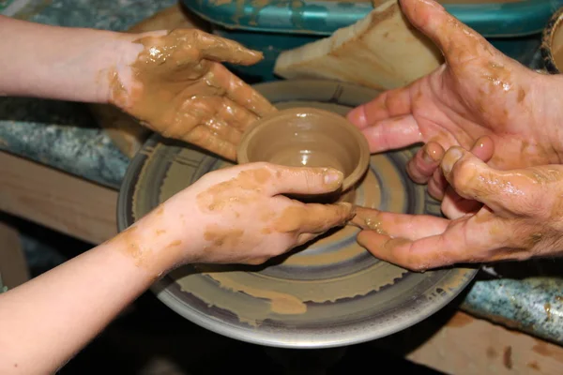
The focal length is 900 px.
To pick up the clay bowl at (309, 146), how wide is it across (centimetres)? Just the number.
10.9

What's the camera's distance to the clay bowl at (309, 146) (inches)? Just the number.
31.5

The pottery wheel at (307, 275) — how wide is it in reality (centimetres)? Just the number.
26.9

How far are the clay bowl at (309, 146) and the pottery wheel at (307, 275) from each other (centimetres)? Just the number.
13.9

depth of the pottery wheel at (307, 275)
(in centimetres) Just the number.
71.0

